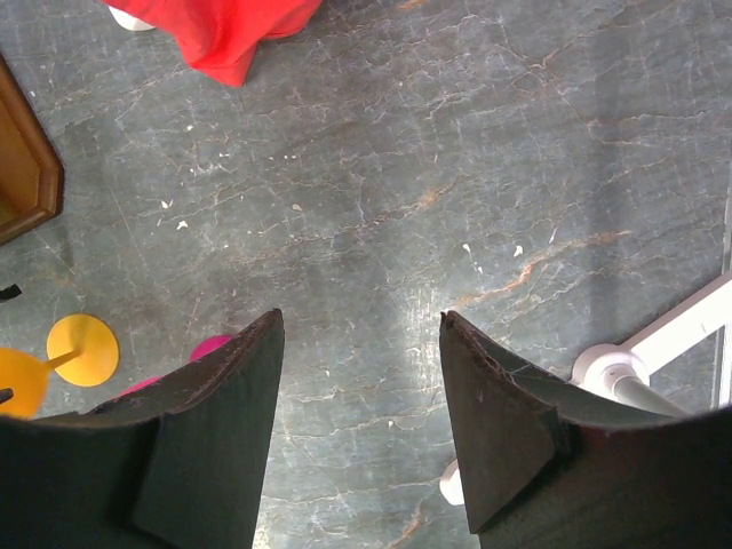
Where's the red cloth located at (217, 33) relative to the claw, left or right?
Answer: Left, I think.
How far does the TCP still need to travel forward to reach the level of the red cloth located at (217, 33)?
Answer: Roughly 10.8 in.
